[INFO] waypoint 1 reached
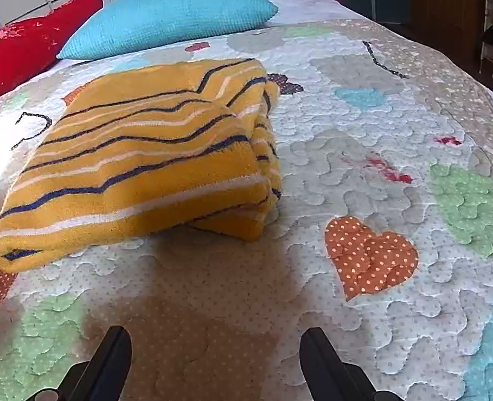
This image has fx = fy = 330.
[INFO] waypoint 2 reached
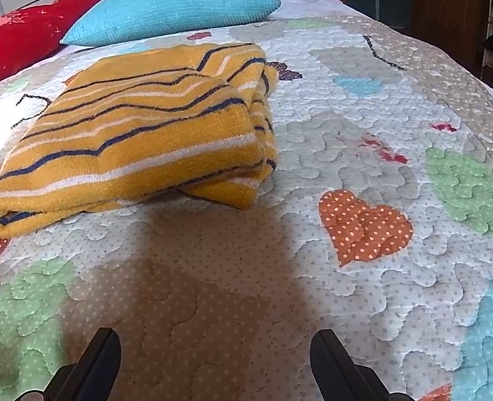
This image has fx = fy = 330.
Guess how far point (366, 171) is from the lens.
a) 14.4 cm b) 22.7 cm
b) 22.7 cm
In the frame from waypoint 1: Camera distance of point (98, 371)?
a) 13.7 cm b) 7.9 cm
b) 7.9 cm
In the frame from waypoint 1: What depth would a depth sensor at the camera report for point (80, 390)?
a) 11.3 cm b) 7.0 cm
b) 7.0 cm
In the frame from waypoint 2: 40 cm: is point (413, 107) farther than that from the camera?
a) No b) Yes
a) No
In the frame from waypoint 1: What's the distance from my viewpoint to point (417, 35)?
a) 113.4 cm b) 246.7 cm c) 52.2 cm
b) 246.7 cm
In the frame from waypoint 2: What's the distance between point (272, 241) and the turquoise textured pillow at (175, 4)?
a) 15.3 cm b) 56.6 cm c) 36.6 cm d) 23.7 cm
b) 56.6 cm
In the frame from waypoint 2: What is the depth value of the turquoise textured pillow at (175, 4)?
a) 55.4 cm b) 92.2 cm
a) 55.4 cm
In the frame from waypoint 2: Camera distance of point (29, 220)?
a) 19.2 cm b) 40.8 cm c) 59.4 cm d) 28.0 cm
a) 19.2 cm
